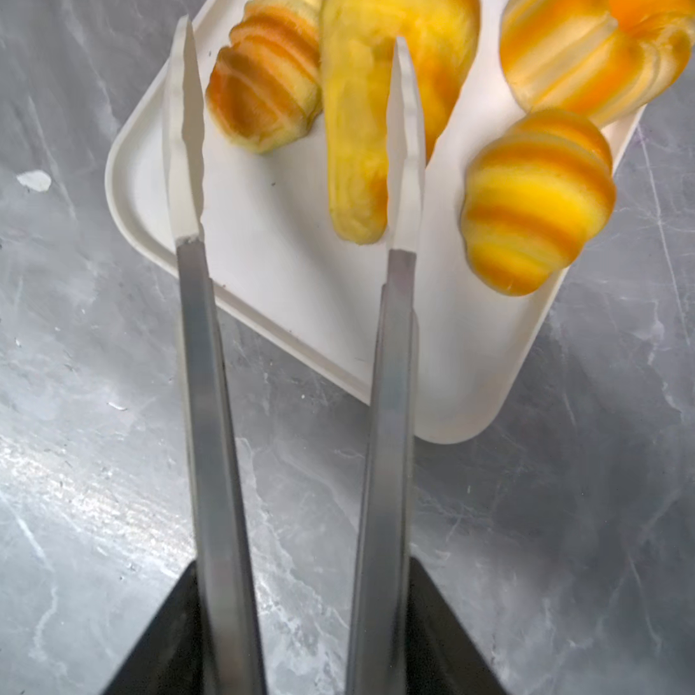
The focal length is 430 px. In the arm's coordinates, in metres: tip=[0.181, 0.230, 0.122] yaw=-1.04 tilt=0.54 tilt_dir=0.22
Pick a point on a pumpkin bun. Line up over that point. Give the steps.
Pumpkin bun: pixel (601, 37)
Where the gripper would land: (252, 455)
Error right in the image ≈ 0.158 m
Error up in the image ≈ 0.186 m
Image right, in the arm's axes = (cos(yaw), sin(yaw)) = (cos(-1.04), sin(-1.04)) = (0.506, -0.862)
Image up, in the arm's axes = (-sin(yaw), cos(yaw)) = (0.862, 0.506)
Move = error right × image right + error up × image up = 0.158 × (0.506, -0.862) + 0.186 × (0.862, 0.506) = (0.240, -0.042) m
Target = tip + move = (0.181, 0.230) + (0.240, -0.042) = (0.421, 0.188) m
Length of the move = √(0.240² + (-0.042)²) = 0.244 m
Lined up to begin with (within 0.02 m)? 0.244 ≥ 0.02, so no
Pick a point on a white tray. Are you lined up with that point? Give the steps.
White tray: pixel (291, 282)
Where the gripper would land: (252, 455)
Error right in the image ≈ 0.019 m
Error up in the image ≈ 0.079 m
Image right, in the arm's axes = (cos(yaw), sin(yaw)) = (cos(-1.04), sin(-1.04)) = (0.506, -0.862)
Image up, in the arm's axes = (-sin(yaw), cos(yaw)) = (0.862, 0.506)
Move = error right × image right + error up × image up = 0.019 × (0.506, -0.862) + 0.079 × (0.862, 0.506) = (0.078, 0.024) m
Target = tip + move = (0.181, 0.230) + (0.078, 0.024) = (0.259, 0.254) m
Length of the move = √(0.078² + 0.024²) = 0.082 m
Lined up (within 0.02 m)? 0.082 ≥ 0.02, so no
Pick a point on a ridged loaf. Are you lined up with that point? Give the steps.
Ridged loaf: pixel (270, 91)
Where the gripper would land: (252, 455)
Error right in the image ≈ 0.004 m
Error up in the image ≈ 0.152 m
Image right, in the arm's axes = (cos(yaw), sin(yaw)) = (cos(-1.04), sin(-1.04)) = (0.506, -0.862)
Image up, in the arm's axes = (-sin(yaw), cos(yaw)) = (0.862, 0.506)
Move = error right × image right + error up × image up = 0.004 × (0.506, -0.862) + 0.152 × (0.862, 0.506) = (0.133, 0.073) m
Target = tip + move = (0.181, 0.230) + (0.133, 0.073) = (0.314, 0.303) m
Length of the move = √(0.133² + 0.073²) = 0.152 m
Lined up (within 0.02 m)? 0.152 ≥ 0.02, so no
